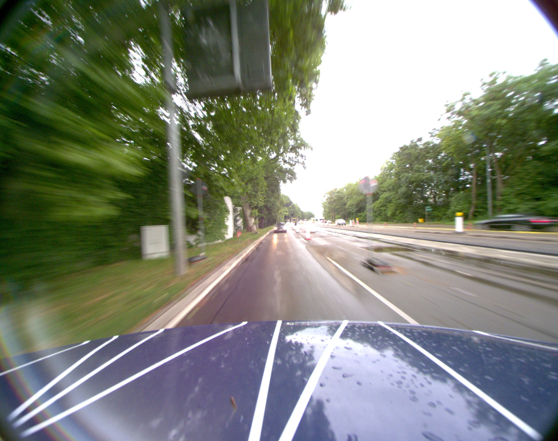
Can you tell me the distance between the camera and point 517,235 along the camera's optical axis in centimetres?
1262

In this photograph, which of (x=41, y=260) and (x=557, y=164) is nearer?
(x=41, y=260)

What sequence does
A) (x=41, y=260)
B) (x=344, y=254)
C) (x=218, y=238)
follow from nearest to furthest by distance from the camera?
(x=41, y=260) → (x=344, y=254) → (x=218, y=238)

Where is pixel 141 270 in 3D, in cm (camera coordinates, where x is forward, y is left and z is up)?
(660, 466, -161)

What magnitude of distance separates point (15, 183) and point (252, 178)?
72.7 feet

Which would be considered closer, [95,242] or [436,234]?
[95,242]

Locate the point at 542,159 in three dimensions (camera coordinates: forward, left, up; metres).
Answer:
(21.42, -28.65, 6.88)

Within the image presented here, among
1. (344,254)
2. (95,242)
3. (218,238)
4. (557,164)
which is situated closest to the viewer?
(95,242)

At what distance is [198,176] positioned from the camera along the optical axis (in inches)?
400

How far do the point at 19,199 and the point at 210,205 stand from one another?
8.95 meters

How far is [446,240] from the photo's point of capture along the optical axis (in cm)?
1196

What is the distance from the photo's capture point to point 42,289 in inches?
148

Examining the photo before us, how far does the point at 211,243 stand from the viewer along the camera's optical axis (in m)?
14.0

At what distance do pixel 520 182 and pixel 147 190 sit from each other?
1324 inches

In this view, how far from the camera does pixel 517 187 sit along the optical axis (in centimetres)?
2102

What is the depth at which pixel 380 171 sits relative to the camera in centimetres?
5385

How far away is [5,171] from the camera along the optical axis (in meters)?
3.57

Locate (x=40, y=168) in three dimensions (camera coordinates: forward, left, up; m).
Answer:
(3.33, 4.07, 0.92)

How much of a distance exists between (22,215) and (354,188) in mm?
64983

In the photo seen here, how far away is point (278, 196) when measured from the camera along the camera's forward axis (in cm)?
4526

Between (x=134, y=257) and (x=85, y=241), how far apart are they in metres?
1.71

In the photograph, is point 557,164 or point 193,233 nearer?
point 193,233

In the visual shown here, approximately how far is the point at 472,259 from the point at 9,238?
12.6m
